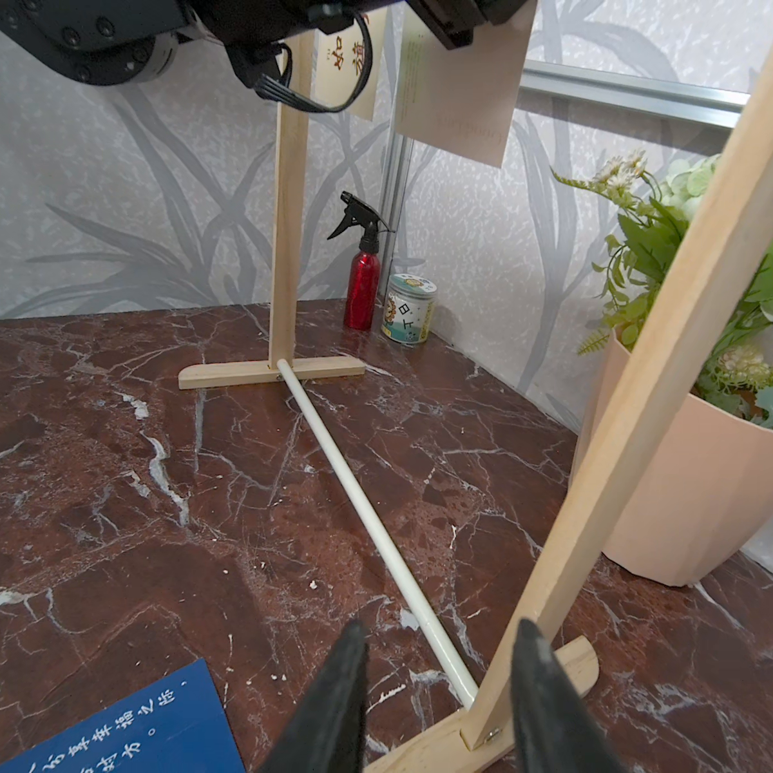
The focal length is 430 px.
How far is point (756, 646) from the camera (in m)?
0.384
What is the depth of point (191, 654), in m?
0.274
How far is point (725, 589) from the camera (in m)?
0.433
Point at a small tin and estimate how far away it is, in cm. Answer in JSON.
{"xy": [410, 291], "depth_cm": 68.5}
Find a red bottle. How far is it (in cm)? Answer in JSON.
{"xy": [358, 213], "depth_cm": 65.6}
